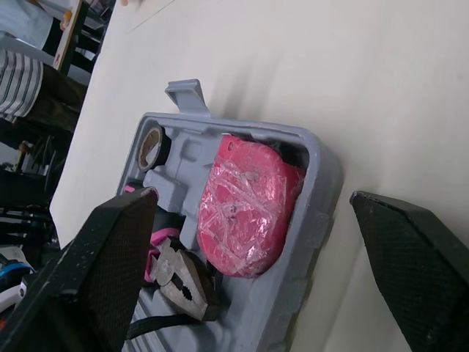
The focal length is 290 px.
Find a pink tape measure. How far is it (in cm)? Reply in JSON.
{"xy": [242, 201], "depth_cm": 12.4}
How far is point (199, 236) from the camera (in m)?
0.14
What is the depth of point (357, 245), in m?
0.10
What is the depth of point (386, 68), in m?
0.11
